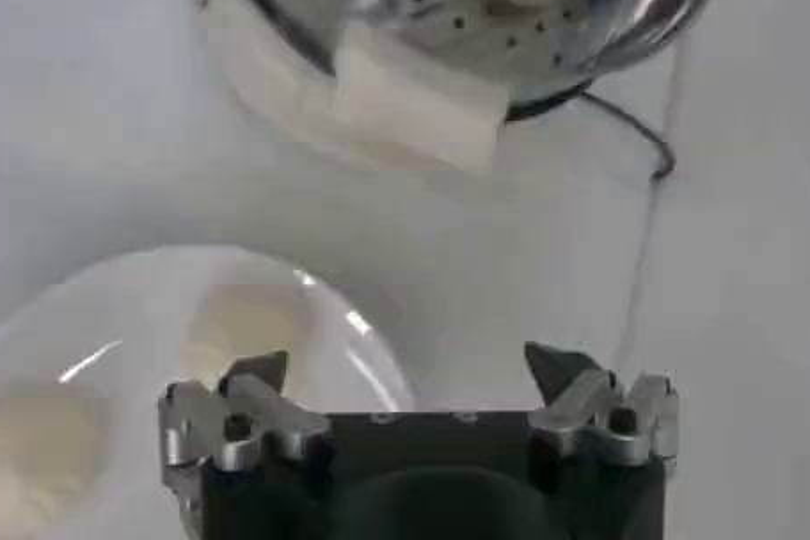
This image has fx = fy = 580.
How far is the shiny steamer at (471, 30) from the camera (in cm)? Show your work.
True size: about 28.9 cm
Opposite edges: (205, 30), (684, 30)
Apparent size = 684 - 205 = 479 px
Depth = focal length * true size / apparent size = 580 * 28.9 / 479 = 35.0 cm
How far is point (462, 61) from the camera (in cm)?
25.7
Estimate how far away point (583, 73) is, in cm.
26.9
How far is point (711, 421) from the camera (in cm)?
52.7
